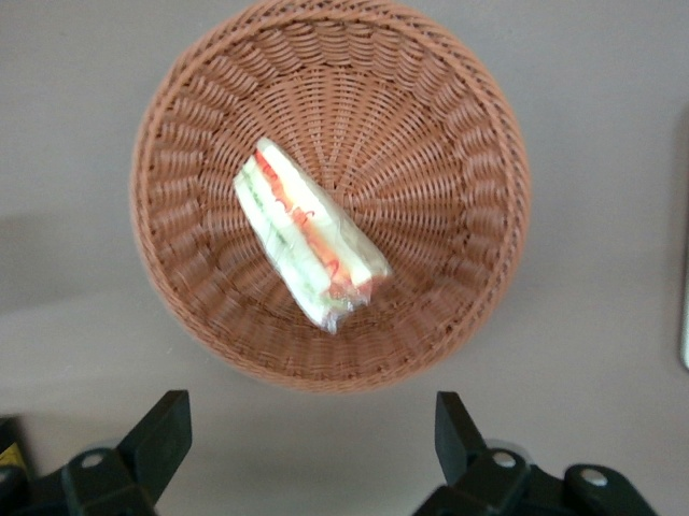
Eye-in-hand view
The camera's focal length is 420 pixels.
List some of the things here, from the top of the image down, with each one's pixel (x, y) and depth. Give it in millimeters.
1. brown wicker basket: [391, 113]; 327 mm
2. wrapped sandwich: [329, 268]; 251 mm

